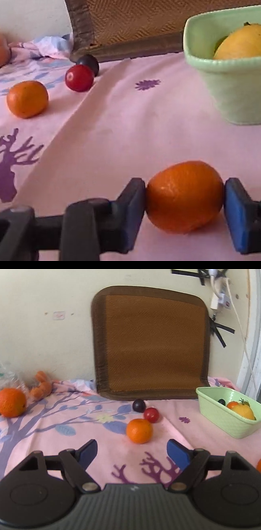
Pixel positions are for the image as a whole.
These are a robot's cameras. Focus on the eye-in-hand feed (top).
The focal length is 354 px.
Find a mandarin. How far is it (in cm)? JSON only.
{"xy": [184, 196], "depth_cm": 13.5}
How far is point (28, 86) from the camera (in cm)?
30.7
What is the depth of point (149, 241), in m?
0.160
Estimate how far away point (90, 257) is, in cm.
6.8
